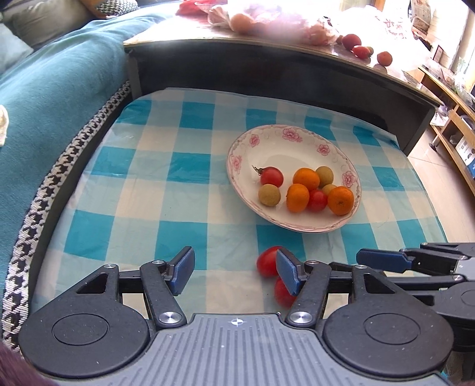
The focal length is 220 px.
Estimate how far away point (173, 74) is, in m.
0.31
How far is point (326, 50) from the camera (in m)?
0.28
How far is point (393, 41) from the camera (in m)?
0.38
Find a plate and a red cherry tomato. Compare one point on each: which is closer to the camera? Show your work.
Plate: at (286, 148), depth ≈ 32.4 cm
Red cherry tomato: at (266, 260), depth ≈ 21.1 cm
Compare the depths: 21.1 < 32.4
Answer: red cherry tomato
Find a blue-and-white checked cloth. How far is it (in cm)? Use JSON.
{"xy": [154, 191], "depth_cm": 26.2}
